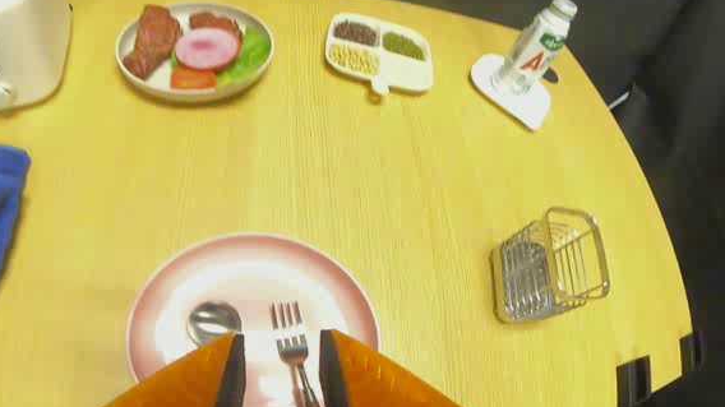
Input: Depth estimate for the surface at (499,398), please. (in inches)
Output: 13.4 inches
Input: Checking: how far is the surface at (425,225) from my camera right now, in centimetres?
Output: 38.1 centimetres
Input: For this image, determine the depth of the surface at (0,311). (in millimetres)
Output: 219 millimetres
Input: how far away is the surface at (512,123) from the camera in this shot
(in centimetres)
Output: 52.2 centimetres
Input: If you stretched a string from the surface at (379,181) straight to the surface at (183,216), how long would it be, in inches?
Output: 6.9 inches
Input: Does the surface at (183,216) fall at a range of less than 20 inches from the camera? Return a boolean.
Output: True
